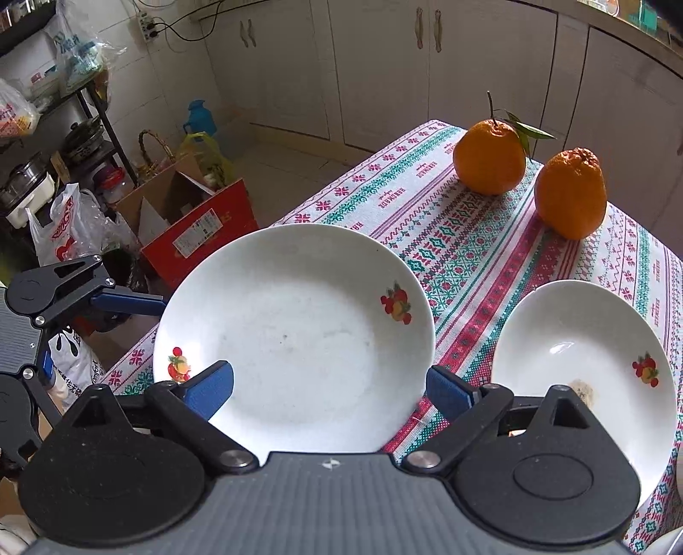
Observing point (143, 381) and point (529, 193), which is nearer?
point (143, 381)

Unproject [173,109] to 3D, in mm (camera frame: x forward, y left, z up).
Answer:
(1310, 820, 958)

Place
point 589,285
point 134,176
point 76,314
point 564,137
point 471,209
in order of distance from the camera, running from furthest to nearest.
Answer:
point 134,176
point 564,137
point 471,209
point 589,285
point 76,314

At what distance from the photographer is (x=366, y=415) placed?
16.7 cm

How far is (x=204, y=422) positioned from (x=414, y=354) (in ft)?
0.443

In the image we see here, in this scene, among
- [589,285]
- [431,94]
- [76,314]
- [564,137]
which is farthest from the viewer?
[431,94]

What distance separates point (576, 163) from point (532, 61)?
0.690m

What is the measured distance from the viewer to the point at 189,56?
3.883 ft

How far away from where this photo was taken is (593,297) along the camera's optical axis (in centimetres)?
18.9

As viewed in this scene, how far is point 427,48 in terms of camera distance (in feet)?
2.367

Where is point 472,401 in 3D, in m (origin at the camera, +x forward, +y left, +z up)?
(0.096, -0.048, -0.037)

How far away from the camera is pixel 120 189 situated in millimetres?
1083

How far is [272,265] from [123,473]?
20.8 cm

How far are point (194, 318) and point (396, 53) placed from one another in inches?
40.54

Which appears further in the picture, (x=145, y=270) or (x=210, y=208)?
(x=145, y=270)

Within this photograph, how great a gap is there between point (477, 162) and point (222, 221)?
2.142 ft

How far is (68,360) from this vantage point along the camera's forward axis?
574 mm

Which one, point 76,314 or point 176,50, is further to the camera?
point 176,50

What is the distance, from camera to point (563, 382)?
0.182 m

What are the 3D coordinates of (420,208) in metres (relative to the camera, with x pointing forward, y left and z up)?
(0.300, -0.089, 0.084)

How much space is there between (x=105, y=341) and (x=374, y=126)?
120.9 centimetres

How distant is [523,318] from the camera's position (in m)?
0.189

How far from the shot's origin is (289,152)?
1.479 metres
